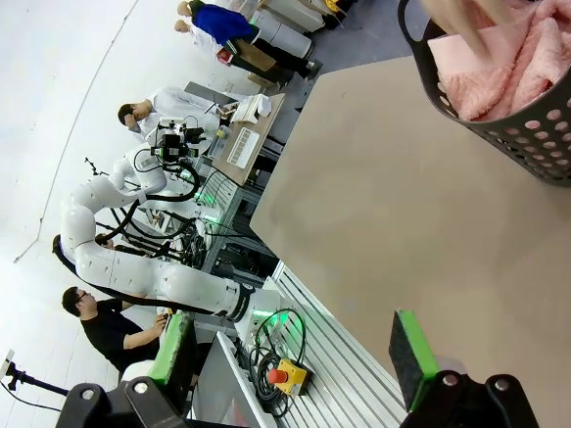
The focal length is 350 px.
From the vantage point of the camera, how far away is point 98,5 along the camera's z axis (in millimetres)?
2883

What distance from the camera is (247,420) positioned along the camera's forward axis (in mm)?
990

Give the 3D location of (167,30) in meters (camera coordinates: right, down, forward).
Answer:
(-1.224, -1.937, 3.246)

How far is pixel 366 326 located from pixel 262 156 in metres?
1.969

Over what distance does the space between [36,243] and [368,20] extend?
428.5 centimetres

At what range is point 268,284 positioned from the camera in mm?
1242

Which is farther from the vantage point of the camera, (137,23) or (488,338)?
(137,23)

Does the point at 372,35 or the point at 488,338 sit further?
the point at 372,35

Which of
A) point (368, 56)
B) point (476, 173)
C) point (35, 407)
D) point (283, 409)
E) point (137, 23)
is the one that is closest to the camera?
point (476, 173)

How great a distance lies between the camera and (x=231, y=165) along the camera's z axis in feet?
7.686

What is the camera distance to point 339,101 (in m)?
0.993

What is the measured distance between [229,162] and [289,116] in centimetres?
94.5

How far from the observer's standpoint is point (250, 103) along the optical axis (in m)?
2.372

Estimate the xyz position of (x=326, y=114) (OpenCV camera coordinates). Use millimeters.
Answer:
(124, -301, 1033)

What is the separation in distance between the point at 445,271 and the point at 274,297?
0.727 meters

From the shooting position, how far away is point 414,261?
0.542m

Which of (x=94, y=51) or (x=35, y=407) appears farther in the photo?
(x=94, y=51)

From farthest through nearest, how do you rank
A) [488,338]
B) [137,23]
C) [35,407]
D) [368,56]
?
[137,23] > [368,56] > [35,407] > [488,338]

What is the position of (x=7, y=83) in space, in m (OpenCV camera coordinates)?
(-2.935, -1.419, 2.738)

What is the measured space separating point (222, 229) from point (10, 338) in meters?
2.064

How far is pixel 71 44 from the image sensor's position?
2910mm

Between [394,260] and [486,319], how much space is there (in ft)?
0.702

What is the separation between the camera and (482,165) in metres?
0.488
